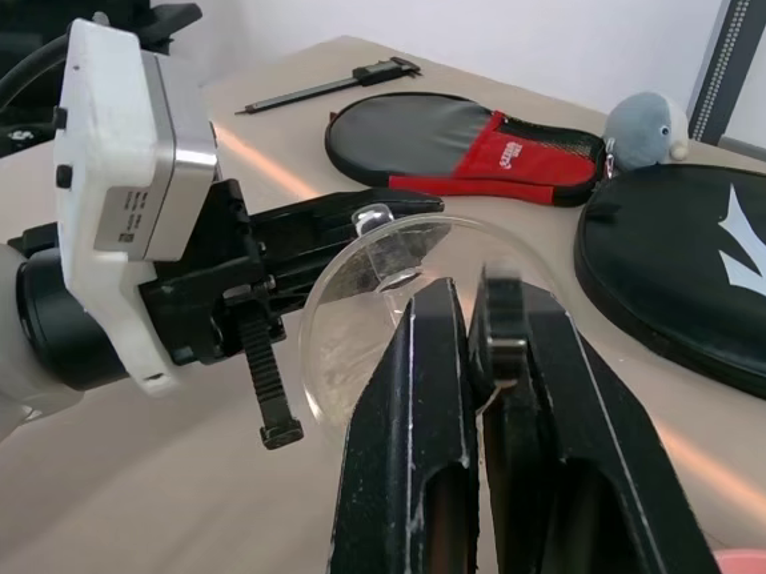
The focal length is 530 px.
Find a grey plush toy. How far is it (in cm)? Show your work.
Location: (646, 125)
Edge pixels: (639, 94), (652, 165)
Size in the image = sqrt((652 - 639)^2 + (165 - 94)^2) = 72 px
Actual size ≈ 6.6 cm
Distance from the camera = focal length * actual size / size in the image = 530 * 6.6 / 72 = 48.6 cm
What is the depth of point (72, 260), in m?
0.13
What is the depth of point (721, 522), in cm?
25.0
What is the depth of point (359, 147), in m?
0.50
